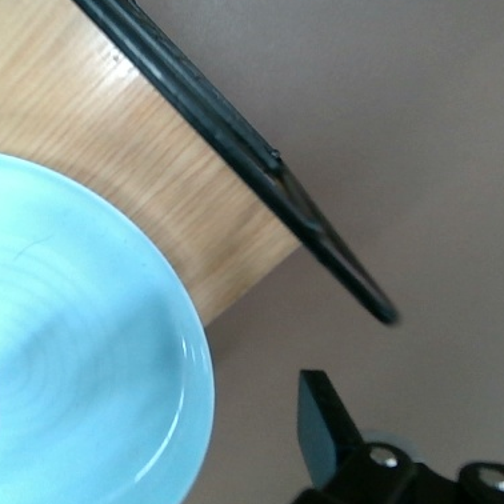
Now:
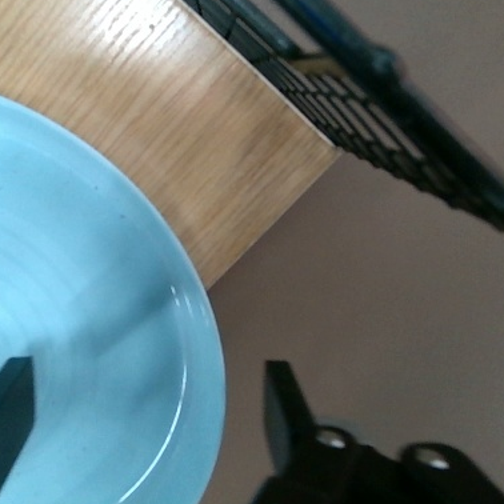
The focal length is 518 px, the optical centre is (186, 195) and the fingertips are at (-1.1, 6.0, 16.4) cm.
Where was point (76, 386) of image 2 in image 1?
[96, 394]
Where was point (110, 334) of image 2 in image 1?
[126, 355]
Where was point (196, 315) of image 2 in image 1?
[194, 347]
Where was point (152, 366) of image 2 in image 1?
[156, 384]
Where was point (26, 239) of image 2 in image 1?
[67, 277]
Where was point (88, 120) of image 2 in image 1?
[122, 190]
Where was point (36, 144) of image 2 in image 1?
[81, 204]
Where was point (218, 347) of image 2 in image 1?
[210, 375]
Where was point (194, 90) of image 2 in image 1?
[206, 172]
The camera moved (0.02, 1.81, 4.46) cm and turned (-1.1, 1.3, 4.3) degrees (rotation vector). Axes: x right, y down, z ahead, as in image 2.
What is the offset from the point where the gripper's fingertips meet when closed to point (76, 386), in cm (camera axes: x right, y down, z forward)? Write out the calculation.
Match in image 1: (96, 394)
Lens distortion: small
With the camera's turn undone = (96, 394) rotated by (1.1, -1.3, -4.3) degrees = (99, 390)
Parallax in x = 99 - 76 = 23 px
Pixels from centre = 99 - 186 = -87 px
Depth = (focal length · move right - pixels from centre · move ahead) / parallax = (518 · 0.02 - (-87) · 4.46) / 23 = (10.36 - (-388.02)) / 23 = 398.38 / 23 = 17.3 cm
Right of the camera = (x - centre x) · depth / focal length = (76 - 186) · 17.3 / 518 = -3.7 cm
Down from the camera = (y - centre y) · depth / focal length = (386 - 195) · 17.3 / 518 = 6.4 cm
Offset = (right, down, depth) - fingertips = (-3.7, 6.4, 17.3) - (-1.1, 6.0, 16.4) = (-2.6, 0.4, 0.9) cm
If I closed now, would that point be between the fingertips? maybe
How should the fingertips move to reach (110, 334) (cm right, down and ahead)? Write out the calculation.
Match in image 1: (126, 355)
Lens distortion: small
With the camera's turn undone = (126, 355) rotated by (1.1, -1.3, -4.3) degrees = (126, 349)
Parallax in x = 126 - 110 = 16 px
Pixels from centre = 126 - 186 = -60 px
Depth = (focal length · move right - pixels from centre · move ahead) / parallax = (518 · 0.02 - (-60) · 4.46) / 16 = (10.36 - (-267.6)) / 16 = 277.96 / 16 = 17.4 cm
Right of the camera = (x - centre x) · depth / focal length = (110 - 186) · 17.4 / 518 = -2.6 cm
Down from the camera = (y - centre y) · depth / focal length = (334 - 195) · 17.4 / 518 = 4.7 cm
Offset = (right, down, depth) - fingertips = (-2.6, 4.7, 17.4) - (-1.1, 6.0, 16.4) = (-1.5, -1.3, 1.0) cm
If I closed now, would that point be between the fingertips? maybe
